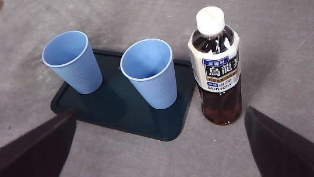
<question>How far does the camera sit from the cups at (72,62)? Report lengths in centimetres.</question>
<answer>About 43.6 centimetres.</answer>
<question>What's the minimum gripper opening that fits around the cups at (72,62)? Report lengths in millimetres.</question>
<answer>The cups at (72,62): about 78 millimetres.</answer>
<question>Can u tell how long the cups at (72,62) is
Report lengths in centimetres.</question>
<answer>That's around 12.0 centimetres.</answer>
